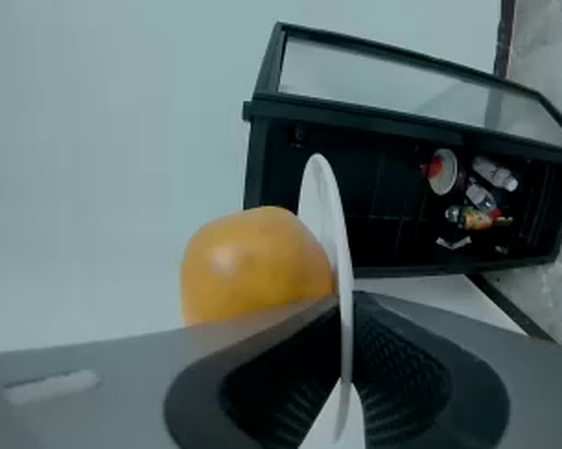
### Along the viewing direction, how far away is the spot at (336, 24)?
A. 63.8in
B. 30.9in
B

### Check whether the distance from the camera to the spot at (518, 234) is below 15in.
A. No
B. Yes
A

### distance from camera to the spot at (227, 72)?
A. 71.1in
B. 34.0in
B

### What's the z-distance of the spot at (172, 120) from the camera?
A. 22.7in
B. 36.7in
B

